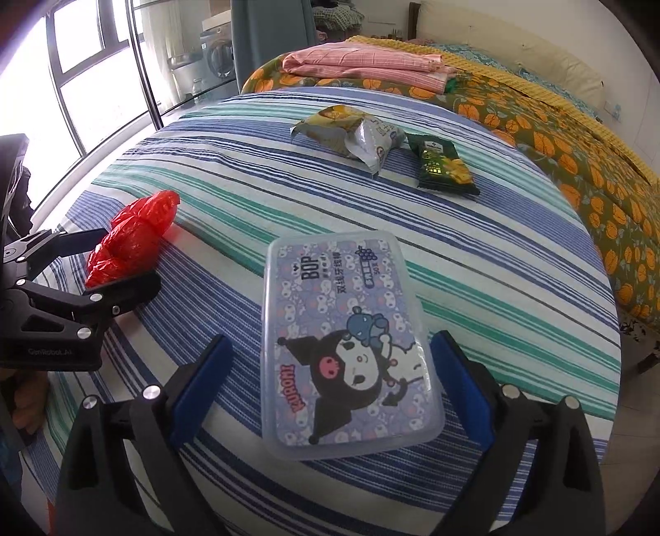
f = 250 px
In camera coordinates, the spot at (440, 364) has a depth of 0.10 m.
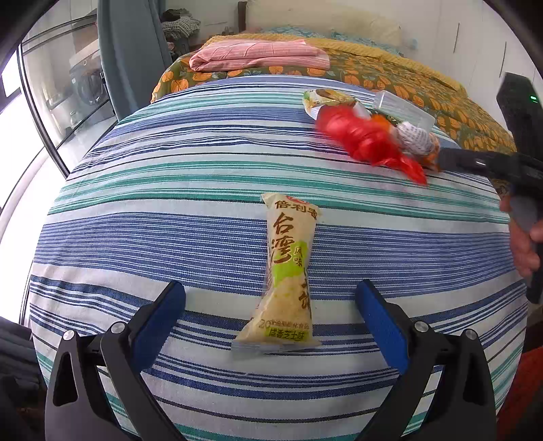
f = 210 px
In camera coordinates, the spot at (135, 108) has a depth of 1.17 m.
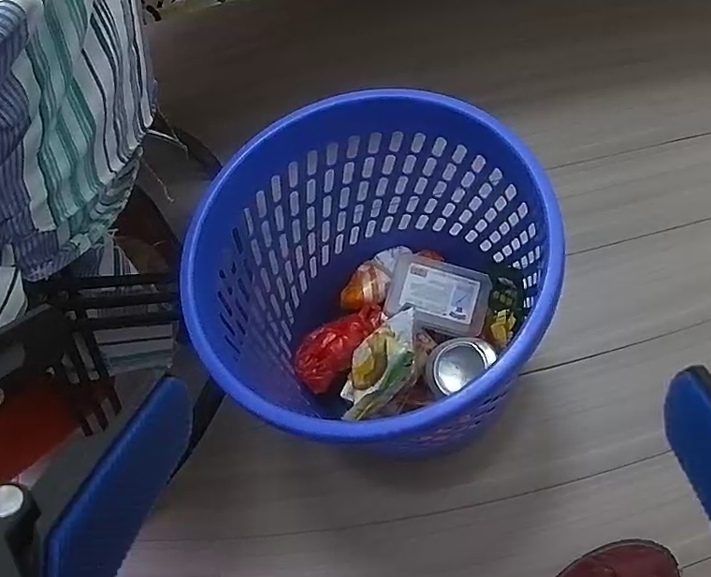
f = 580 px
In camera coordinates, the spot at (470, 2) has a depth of 0.79 m.
